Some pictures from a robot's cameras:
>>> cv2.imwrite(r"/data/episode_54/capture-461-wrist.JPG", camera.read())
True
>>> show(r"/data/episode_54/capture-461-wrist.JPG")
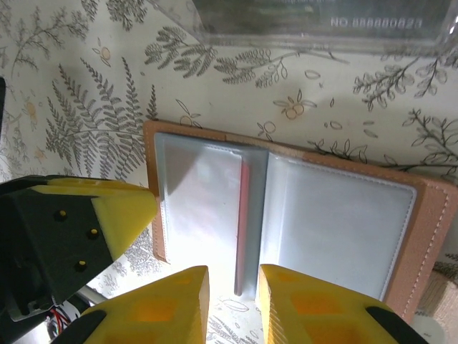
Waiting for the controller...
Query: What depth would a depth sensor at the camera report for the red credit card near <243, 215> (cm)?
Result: about 14.7 cm
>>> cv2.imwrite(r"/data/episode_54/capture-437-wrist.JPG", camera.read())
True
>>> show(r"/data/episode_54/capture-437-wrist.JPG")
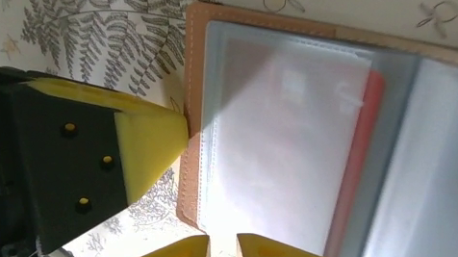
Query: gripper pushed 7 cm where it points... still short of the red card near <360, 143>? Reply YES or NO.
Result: NO
